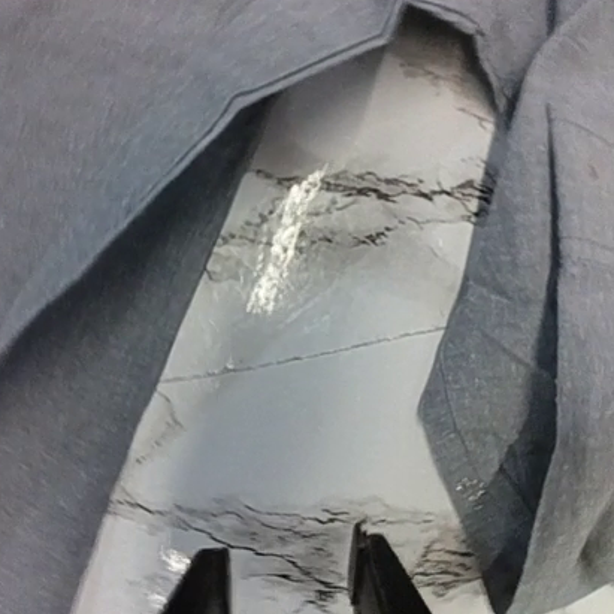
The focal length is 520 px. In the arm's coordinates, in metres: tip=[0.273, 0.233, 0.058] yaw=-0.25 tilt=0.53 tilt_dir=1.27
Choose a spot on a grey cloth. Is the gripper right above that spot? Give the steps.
Grey cloth: pixel (21, 177)
Where the gripper would land: (275, 501)
Error right in the picture ≈ -0.077 m
Error up in the picture ≈ 0.097 m
Picture right, in the arm's axes = (cos(yaw), sin(yaw)) = (cos(-0.25), sin(-0.25)) = (0.969, -0.247)
Picture up, in the arm's axes = (-sin(yaw), cos(yaw)) = (0.247, 0.969)
Move = error right · picture right + error up · picture up = -0.077 · (0.969, -0.247) + 0.097 · (0.247, 0.969) = (-0.051, 0.113) m
Goal = tip + move = (0.273, 0.233) + (-0.051, 0.113) = (0.222, 0.346) m
Length of the move = √((-0.051)² + 0.113²) = 0.124 m
Lined up (within 0.02 m)? 0.124 ≥ 0.02, so no
